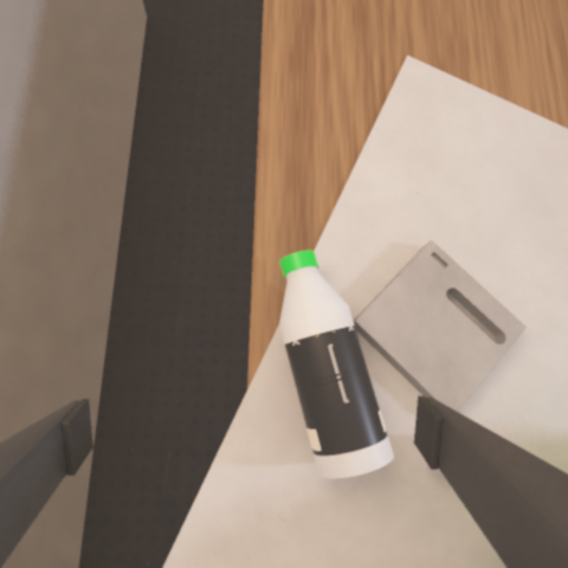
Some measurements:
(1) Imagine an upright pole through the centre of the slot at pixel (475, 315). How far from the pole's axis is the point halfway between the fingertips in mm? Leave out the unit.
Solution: 204
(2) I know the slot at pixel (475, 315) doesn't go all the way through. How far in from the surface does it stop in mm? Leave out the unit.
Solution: 15
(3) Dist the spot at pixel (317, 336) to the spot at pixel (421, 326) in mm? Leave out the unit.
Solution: 103
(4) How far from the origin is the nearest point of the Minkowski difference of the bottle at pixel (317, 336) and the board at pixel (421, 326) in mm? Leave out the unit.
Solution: 8
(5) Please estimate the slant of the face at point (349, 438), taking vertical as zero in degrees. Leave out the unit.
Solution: 80
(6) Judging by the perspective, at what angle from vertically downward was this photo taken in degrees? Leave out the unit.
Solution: 14
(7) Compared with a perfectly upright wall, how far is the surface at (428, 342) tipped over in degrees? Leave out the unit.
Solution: 90
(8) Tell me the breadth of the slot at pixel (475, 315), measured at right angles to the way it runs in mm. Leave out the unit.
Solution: 13
